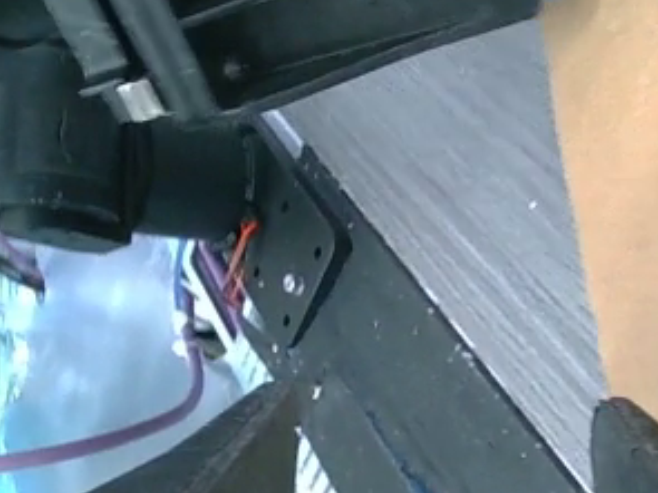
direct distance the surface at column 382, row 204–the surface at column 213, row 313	16 cm.
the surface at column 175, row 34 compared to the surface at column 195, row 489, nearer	The surface at column 195, row 489.
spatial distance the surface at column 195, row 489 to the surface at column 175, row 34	12 cm.
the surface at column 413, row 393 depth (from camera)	36 cm.
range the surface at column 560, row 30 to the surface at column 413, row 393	15 cm.
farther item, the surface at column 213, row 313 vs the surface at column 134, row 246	The surface at column 134, row 246.
